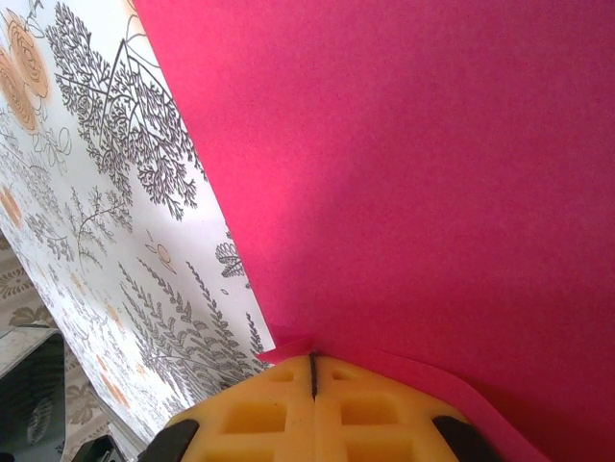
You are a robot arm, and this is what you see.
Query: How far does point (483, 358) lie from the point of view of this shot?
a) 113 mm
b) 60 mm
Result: b
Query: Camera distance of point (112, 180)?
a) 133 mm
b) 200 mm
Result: a
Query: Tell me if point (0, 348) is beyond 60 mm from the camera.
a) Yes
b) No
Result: a
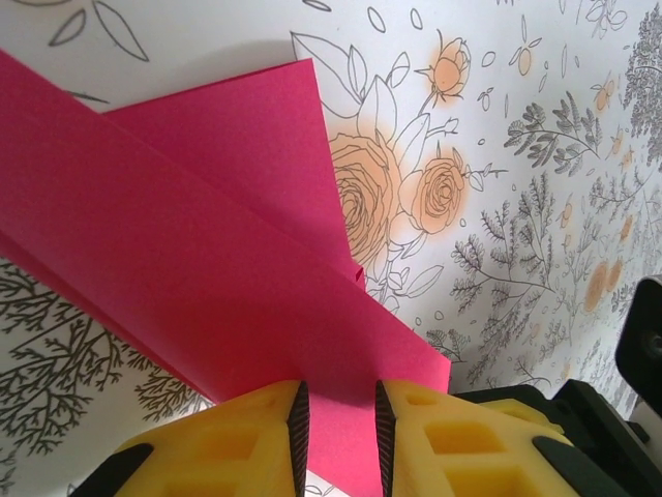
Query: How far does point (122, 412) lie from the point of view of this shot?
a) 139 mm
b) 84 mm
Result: b
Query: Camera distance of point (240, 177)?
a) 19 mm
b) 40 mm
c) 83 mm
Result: c
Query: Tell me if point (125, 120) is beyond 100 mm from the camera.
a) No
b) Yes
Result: a
